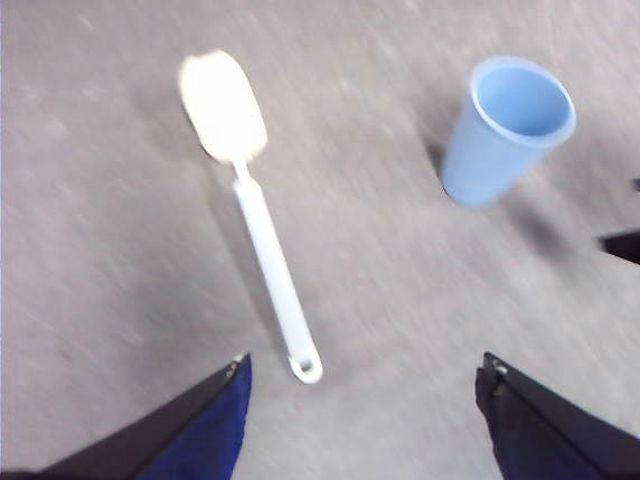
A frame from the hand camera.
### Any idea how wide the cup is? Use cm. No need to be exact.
7 cm

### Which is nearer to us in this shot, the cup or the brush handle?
the brush handle

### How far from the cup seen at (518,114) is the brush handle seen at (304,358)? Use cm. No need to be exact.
27 cm

